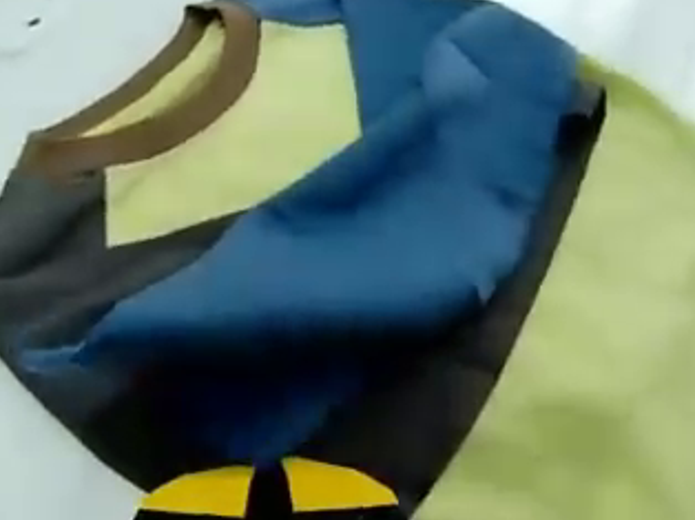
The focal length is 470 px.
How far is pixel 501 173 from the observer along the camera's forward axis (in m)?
0.19

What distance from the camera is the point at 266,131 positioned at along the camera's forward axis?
0.19 metres

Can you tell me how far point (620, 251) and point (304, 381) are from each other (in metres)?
0.15

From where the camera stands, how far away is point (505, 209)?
0.591 ft

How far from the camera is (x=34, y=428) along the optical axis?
12.3 centimetres

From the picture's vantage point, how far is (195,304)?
12.7 cm

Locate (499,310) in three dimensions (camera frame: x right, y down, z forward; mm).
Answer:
(54, 18, 160)

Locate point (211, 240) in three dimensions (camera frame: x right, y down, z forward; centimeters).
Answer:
(-4.8, -0.7, 16.1)

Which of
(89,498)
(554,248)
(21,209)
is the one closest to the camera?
(89,498)

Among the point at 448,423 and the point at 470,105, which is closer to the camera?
the point at 448,423

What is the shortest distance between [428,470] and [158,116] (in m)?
0.17

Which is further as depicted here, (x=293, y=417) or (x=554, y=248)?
(x=554, y=248)

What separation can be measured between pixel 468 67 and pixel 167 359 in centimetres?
18.0

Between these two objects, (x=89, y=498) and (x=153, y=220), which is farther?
(x=153, y=220)

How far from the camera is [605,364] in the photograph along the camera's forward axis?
15.8cm

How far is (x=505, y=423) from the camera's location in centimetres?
14.3

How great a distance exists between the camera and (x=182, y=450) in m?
0.12

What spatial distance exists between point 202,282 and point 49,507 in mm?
91

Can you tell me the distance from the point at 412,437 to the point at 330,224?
71 millimetres

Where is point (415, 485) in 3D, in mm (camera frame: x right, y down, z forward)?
(22, 65, 126)

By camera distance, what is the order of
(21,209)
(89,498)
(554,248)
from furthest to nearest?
(554,248)
(21,209)
(89,498)

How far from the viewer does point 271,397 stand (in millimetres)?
130

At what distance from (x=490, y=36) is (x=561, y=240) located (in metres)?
0.11
